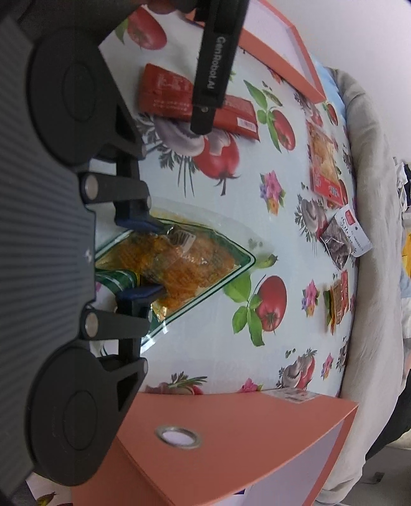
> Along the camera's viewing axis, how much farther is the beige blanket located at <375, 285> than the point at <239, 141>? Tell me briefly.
Close to 23.0 cm.
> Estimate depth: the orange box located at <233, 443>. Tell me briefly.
Looks like 10.8 cm.
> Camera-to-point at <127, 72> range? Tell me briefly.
15.1 cm from the camera.
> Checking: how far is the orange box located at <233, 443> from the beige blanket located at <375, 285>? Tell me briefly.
Best guess: 52.7 cm.
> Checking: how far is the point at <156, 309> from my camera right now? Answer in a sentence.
The point at <156, 309> sits about 13.6 cm away.
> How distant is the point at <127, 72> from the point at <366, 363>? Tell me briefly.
~69.6 cm
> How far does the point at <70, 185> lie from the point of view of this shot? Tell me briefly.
4.7 cm, roughly.
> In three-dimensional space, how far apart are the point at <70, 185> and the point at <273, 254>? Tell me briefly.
approx 25.5 cm
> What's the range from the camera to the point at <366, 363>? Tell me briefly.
Around 45.2 cm.
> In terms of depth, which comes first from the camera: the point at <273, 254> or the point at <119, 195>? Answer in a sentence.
The point at <119, 195> is nearer.
